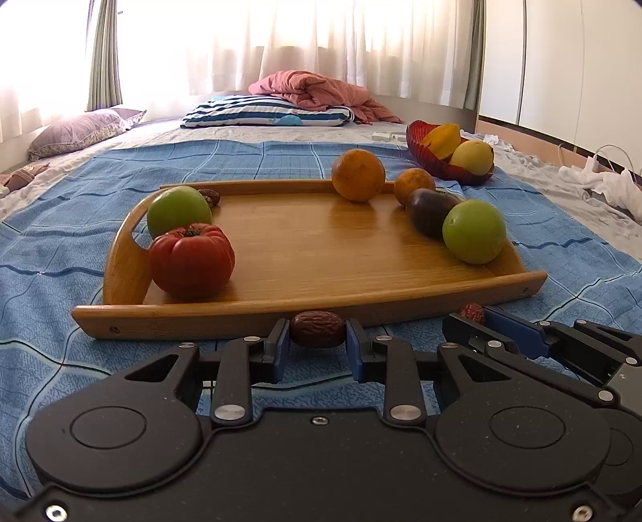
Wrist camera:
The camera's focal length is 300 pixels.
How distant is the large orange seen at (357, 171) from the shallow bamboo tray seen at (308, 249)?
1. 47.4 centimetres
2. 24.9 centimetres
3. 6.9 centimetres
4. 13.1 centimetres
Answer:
4.
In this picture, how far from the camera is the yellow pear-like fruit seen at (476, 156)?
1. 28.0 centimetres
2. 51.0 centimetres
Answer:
2.
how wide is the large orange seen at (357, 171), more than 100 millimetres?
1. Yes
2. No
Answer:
2.
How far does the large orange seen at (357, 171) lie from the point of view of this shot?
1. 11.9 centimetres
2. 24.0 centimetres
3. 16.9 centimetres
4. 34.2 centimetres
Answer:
4.
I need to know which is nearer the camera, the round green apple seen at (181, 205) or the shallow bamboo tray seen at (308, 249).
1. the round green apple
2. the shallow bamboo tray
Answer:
1.
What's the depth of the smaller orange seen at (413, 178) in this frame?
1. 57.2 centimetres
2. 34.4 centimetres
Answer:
2.
